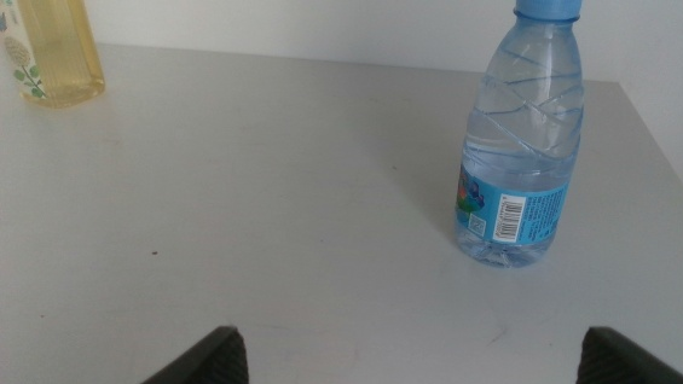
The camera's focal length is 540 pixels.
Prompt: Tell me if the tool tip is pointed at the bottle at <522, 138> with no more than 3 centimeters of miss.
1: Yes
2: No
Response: 2: No

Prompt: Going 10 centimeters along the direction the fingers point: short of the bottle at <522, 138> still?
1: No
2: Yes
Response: 2: Yes

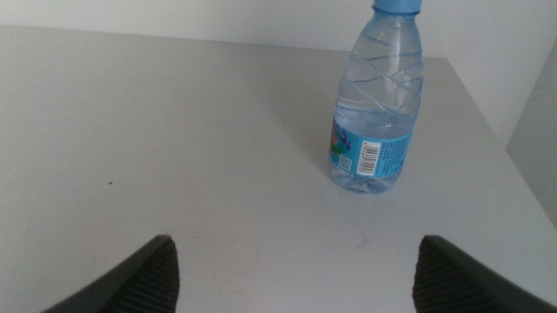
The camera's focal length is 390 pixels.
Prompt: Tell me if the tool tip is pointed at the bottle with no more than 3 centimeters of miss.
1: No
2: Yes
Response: 1: No

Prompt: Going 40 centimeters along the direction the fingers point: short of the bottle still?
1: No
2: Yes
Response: 1: No

